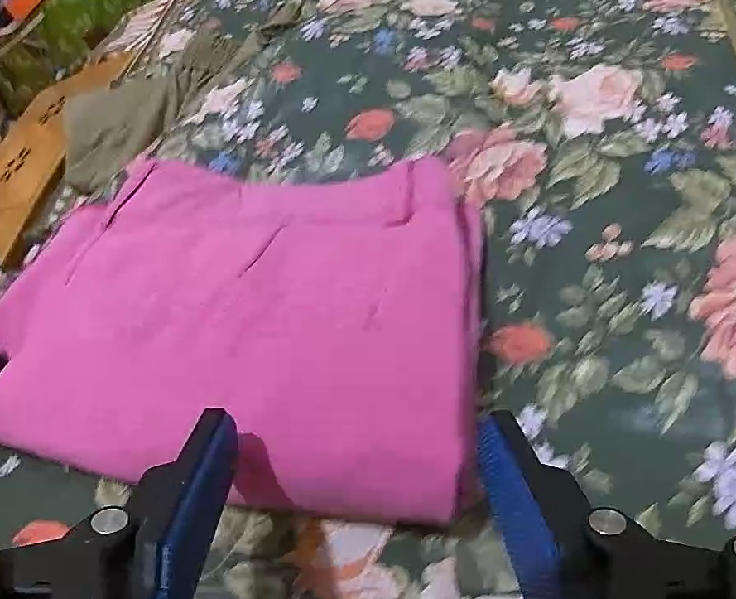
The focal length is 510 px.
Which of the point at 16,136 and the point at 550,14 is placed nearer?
the point at 550,14

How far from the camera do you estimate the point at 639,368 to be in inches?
6.11

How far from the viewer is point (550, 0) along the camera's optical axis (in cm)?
34.5

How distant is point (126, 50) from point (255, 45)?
67.5 cm

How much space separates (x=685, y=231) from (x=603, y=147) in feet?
0.252

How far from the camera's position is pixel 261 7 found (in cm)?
57.4

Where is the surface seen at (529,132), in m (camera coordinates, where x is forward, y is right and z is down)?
(0.267, 0.091, -0.093)

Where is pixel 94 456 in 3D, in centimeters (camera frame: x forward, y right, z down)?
(14.1, -8.7, 5.1)

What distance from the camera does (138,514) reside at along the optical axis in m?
0.076

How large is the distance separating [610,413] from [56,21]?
5.548ft

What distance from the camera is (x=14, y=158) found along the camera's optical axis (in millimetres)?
716

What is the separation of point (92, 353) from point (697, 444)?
216 millimetres

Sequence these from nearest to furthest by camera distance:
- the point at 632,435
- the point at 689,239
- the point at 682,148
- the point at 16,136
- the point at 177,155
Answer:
the point at 632,435 < the point at 689,239 < the point at 682,148 < the point at 177,155 < the point at 16,136

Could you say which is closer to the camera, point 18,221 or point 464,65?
point 464,65

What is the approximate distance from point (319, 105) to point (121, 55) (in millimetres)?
692

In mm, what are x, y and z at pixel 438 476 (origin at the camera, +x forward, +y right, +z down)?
(121, 18, 44)

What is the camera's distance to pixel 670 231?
17.7 cm

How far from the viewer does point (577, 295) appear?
0.615 ft

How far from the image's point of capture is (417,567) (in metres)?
0.125

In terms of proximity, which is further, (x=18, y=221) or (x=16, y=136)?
(x=16, y=136)

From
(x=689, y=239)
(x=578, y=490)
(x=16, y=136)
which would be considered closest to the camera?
(x=578, y=490)

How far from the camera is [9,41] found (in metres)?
1.209

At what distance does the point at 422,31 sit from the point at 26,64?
5.430ft
